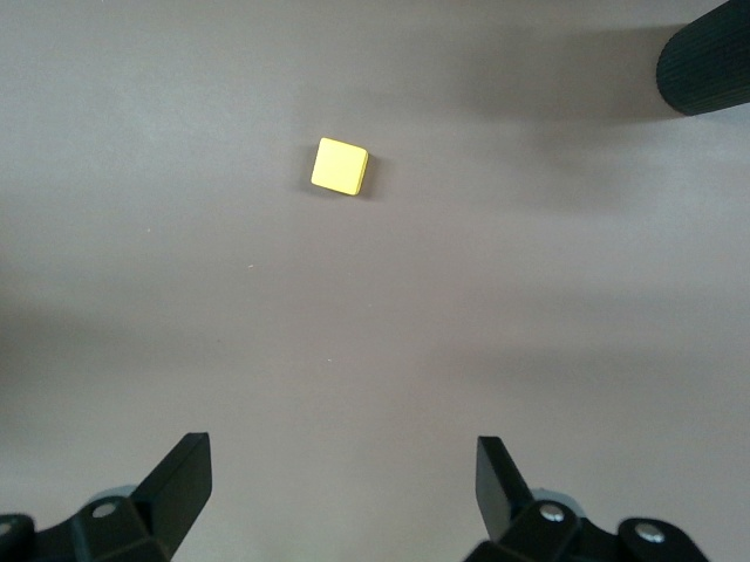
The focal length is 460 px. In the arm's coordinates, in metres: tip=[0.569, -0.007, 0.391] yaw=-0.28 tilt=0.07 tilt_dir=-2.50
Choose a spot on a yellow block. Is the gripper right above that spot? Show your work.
Yellow block: pixel (340, 163)
Going straight down, the gripper lands at: (379, 276)
Gap right in the image ≈ -0.038 m
Gap up in the image ≈ 0.129 m
Image right, in the arm's axes = (cos(yaw), sin(yaw)) = (cos(-0.28), sin(-0.28)) = (0.961, -0.276)
Image up, in the arm's axes = (-sin(yaw), cos(yaw)) = (0.276, 0.961)
Move = gap right * image right + gap up * image up = -0.038 * (0.961, -0.276) + 0.129 * (0.276, 0.961) = (-0.001, 0.134) m
Goal = tip + move = (0.569, -0.007) + (-0.001, 0.134) = (0.568, 0.127) m
Distance to move = sqrt((-0.001)^2 + 0.134^2) = 0.134 m
Lined up (within 0.02 m)? 0.134 >= 0.02, so no
